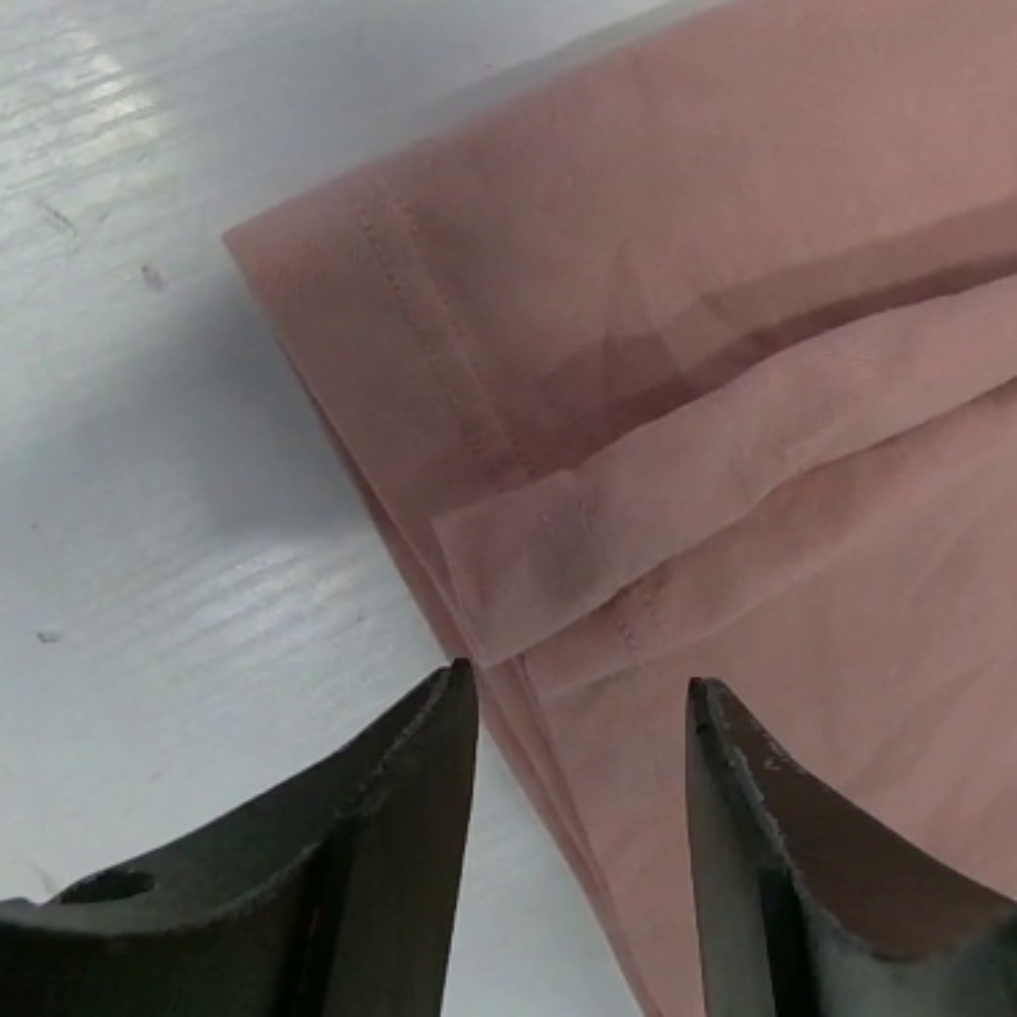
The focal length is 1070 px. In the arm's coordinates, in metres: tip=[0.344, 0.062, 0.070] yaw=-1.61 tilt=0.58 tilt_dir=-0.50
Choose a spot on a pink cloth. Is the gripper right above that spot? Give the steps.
Pink cloth: at (961, 349)
Spot straight below the gripper: (525, 595)
Gap right in the image ≈ 0.083 m
Gap up in the image ≈ 0.038 m
Image right, in the arm's axes = (cos(yaw), sin(yaw)) = (cos(-1.61), sin(-1.61)) = (-0.039, -0.999)
Image up, in the arm's axes = (-sin(yaw), cos(yaw)) = (0.999, -0.039)
Move = gap right × image right + gap up × image up = 0.083 × (-0.039, -0.999) + 0.038 × (0.999, -0.039) = (0.035, -0.084) m
Goal = tip + move = (0.344, 0.062) + (0.035, -0.084) = (0.379, -0.022) m
Distance to move = √(0.035² + (-0.084)²) = 0.091 m
Lined up (within 0.02 m)? 0.091 ≥ 0.02, so no
